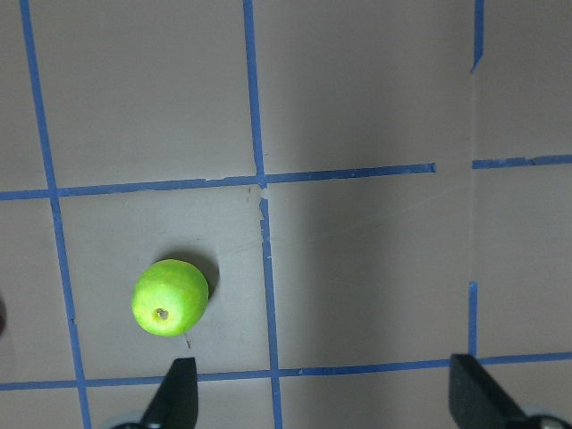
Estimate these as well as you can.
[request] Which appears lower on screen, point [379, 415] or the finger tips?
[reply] point [379, 415]
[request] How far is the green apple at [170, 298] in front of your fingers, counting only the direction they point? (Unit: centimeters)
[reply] 25.6
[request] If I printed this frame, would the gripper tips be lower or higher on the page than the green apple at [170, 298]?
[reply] lower
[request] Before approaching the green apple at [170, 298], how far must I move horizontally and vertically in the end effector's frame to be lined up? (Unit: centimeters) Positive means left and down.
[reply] (13.5, 5.5)
